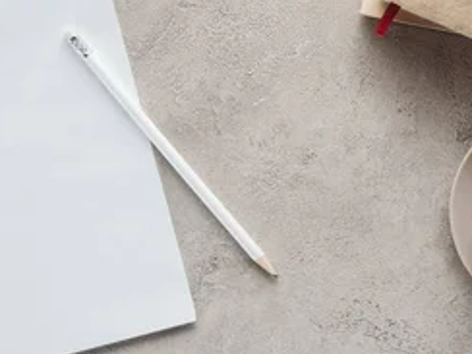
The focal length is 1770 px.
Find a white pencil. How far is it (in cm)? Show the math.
Pixel: (167, 149)
Edge pixels: (68, 33), (275, 275)
Apparent size = sqrt((275 - 68)**2 + (275 - 33)**2) = 318 px
Physical size ~ 18.4 cm
Distance = focal length * physical size / apparent size = 1770 * 18.4 / 318 = 102.4 cm
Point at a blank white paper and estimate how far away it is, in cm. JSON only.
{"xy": [24, 182], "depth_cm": 102.7}
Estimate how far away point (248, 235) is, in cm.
103.1
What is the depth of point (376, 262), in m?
1.031
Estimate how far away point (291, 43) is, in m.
1.033
